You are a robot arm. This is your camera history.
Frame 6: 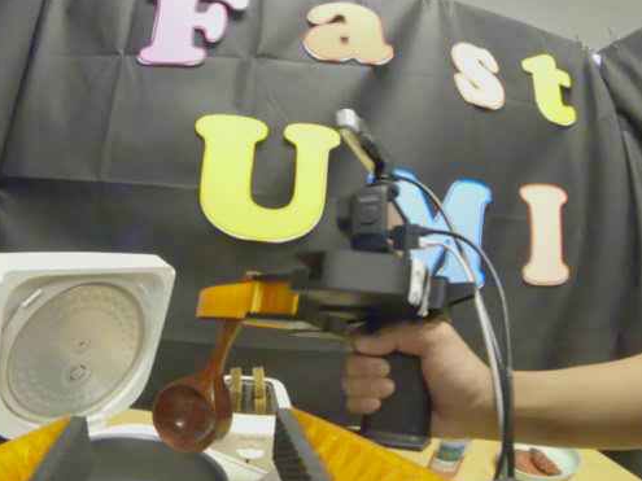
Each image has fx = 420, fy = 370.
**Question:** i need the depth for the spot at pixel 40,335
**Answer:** around 332 mm

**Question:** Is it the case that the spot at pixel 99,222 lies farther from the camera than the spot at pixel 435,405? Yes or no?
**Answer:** yes

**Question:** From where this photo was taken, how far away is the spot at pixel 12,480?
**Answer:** around 70 mm

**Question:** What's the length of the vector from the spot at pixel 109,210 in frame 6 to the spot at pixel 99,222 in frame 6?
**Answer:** around 42 mm

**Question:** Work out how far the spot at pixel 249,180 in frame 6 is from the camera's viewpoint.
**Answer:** around 971 mm

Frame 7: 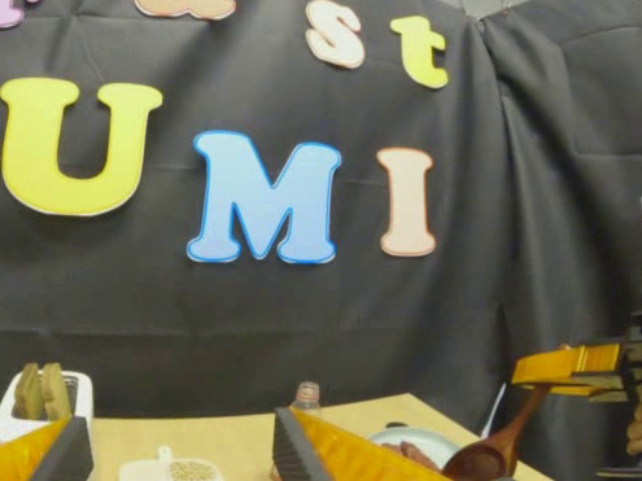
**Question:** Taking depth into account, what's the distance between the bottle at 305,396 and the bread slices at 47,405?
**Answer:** around 374 mm

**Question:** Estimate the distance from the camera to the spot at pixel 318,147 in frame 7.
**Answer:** around 985 mm

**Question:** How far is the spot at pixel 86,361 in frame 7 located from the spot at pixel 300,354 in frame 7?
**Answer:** around 508 mm

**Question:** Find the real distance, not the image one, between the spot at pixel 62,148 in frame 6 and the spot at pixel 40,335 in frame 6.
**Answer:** around 746 mm

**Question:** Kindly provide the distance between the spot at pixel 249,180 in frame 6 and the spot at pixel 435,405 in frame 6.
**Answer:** around 808 mm

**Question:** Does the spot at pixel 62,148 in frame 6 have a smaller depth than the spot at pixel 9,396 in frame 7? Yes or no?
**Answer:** no

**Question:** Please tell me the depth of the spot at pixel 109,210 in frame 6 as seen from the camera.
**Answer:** around 890 mm

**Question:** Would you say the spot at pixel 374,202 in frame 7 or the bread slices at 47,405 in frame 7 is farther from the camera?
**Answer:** the spot at pixel 374,202 in frame 7

